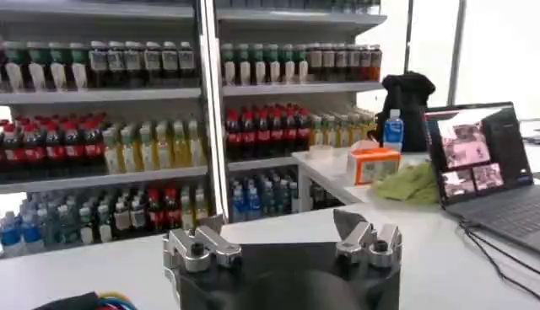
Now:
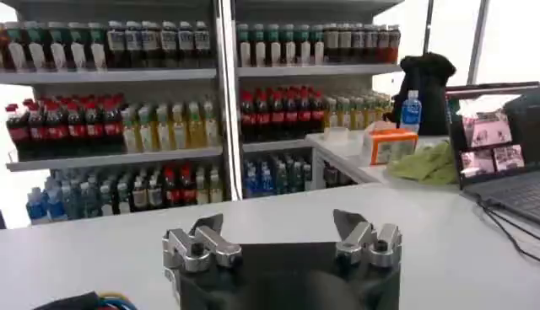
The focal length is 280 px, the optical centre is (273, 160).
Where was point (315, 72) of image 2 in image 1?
[300, 90]
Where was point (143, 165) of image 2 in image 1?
[125, 186]
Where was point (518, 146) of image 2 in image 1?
[496, 166]
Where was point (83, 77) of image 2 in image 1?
[62, 97]
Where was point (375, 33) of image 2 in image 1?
[357, 52]
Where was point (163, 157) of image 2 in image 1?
[146, 177]
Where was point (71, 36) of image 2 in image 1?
[51, 56]
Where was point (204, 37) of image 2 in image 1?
[188, 57]
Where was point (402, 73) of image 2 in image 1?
[385, 91]
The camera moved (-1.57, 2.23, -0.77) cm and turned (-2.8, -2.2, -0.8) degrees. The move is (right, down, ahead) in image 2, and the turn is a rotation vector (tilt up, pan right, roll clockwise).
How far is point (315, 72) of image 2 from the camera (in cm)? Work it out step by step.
In image 1: (300, 90)
Lens distortion: small
With the camera's turn undone = (300, 90) rotated by (2.8, 2.2, 0.8) degrees = (312, 75)
Disparity in x = 312 - 315 = -3 px, too small to triangulate
Depth ≈ 137.0 cm
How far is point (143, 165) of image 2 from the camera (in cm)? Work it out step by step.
In image 1: (125, 186)
Lens distortion: small
With the camera's turn undone = (125, 186) rotated by (2.8, 2.2, 0.8) degrees = (139, 170)
Disparity in y = 170 - 165 = 5 px, too small to triangulate
Depth ≈ 151.7 cm
